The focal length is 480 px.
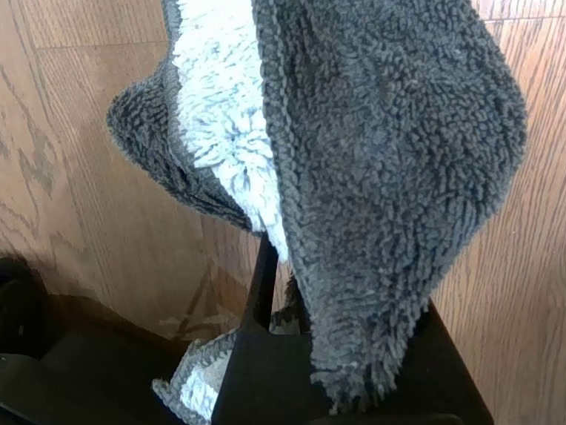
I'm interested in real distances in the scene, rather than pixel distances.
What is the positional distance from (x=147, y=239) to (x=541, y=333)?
46.9 centimetres

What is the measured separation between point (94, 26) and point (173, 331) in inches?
13.35

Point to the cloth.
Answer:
(374, 119)

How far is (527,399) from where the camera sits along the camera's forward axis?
0.614m

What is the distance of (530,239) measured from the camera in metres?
0.500

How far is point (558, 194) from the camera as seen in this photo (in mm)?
476

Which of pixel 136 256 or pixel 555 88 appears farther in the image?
pixel 136 256

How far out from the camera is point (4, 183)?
0.488 meters

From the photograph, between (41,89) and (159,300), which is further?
(159,300)

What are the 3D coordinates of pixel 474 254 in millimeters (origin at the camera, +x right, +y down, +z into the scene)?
(203, 45, 504)

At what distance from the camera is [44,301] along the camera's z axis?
0.551m

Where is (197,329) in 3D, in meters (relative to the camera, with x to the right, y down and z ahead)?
(-0.100, 0.137, 0.560)

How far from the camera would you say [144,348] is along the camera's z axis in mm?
544

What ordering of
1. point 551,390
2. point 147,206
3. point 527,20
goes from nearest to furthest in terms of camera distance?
point 527,20 → point 147,206 → point 551,390

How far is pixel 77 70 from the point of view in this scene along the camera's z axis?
17.01 inches

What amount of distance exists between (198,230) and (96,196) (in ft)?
0.357

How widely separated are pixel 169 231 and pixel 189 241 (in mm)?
24

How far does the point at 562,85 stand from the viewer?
1.392 ft
